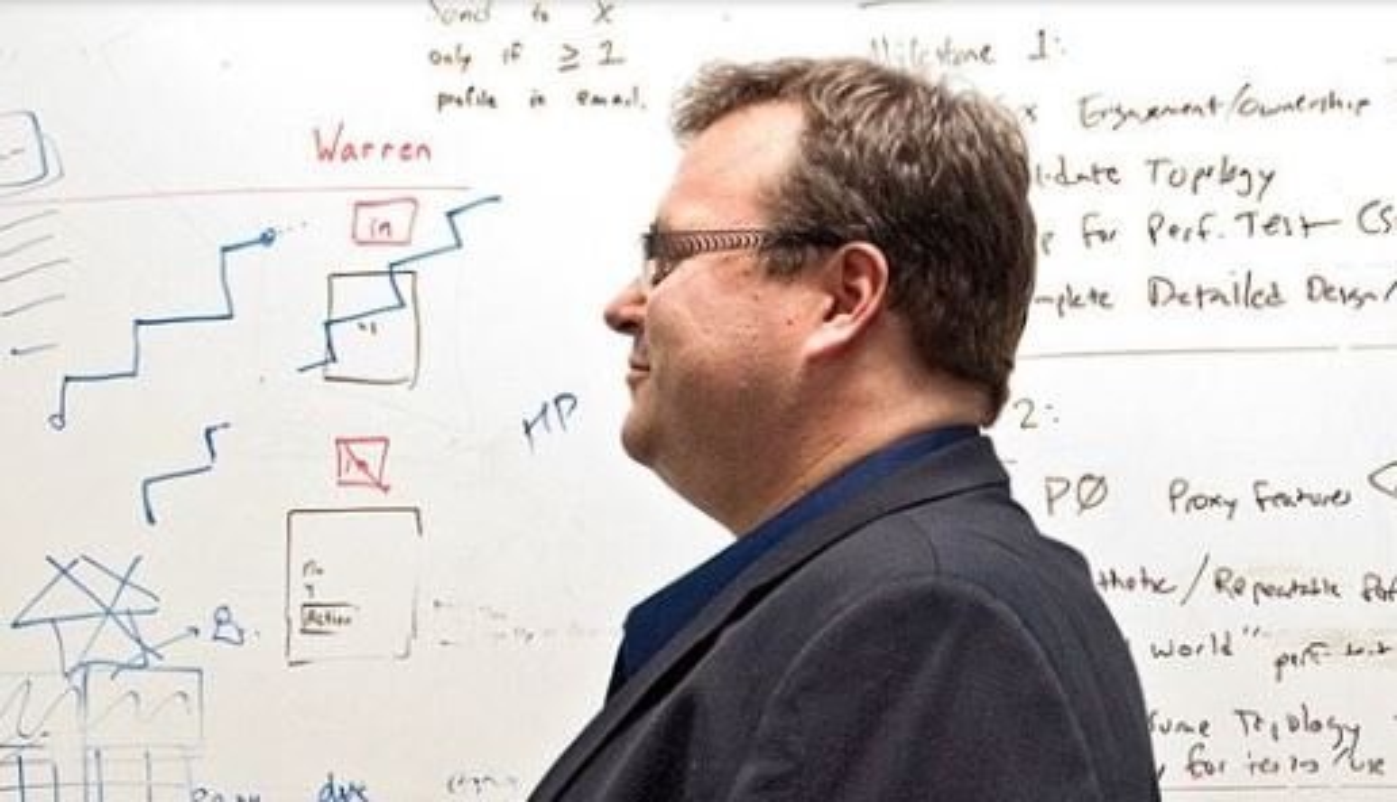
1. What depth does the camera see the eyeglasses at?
141 cm.
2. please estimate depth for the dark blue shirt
136 cm.
